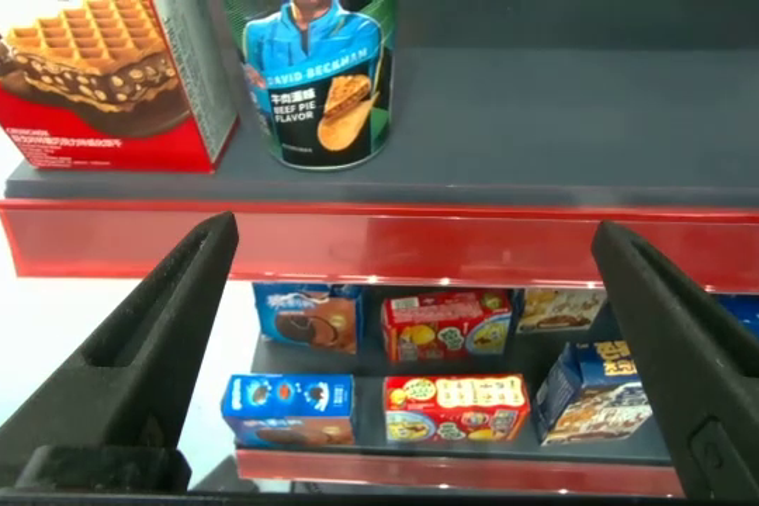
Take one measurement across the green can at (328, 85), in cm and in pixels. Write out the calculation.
True span ≈ 6.1 cm
Endpoints: (248, 85), (391, 85)
Span in the image = 391 − 248 = 143 px
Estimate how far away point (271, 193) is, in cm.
21.1
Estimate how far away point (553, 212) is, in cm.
20.2
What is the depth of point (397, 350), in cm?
54.9
